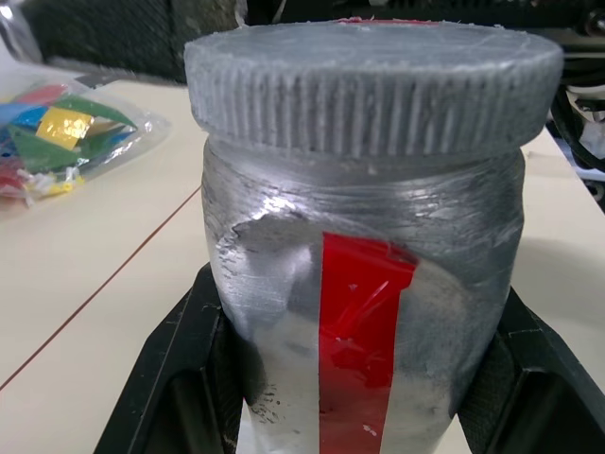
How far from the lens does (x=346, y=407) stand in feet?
0.206

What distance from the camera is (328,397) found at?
0.062 m

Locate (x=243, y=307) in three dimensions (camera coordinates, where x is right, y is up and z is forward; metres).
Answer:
(-0.010, -0.013, 0.060)

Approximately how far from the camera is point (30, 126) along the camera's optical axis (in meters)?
0.344

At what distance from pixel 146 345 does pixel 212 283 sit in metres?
0.016

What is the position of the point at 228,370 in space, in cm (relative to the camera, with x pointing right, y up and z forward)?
(-1.3, -2.6, 6.7)

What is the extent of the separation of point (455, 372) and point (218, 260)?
43 mm

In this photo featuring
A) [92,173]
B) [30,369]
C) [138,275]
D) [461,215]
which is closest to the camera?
[461,215]

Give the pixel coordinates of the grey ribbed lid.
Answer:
[373, 81]

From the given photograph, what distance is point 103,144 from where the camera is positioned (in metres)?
0.371

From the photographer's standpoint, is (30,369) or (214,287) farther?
(30,369)

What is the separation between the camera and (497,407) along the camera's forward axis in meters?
0.061

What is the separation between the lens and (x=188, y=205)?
0.348 metres

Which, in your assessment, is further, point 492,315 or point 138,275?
point 138,275

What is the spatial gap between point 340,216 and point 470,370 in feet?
0.119

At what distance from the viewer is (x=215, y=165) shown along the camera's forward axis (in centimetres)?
5.9

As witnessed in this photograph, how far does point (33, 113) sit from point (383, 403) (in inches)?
16.73

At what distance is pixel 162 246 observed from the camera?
0.973 feet
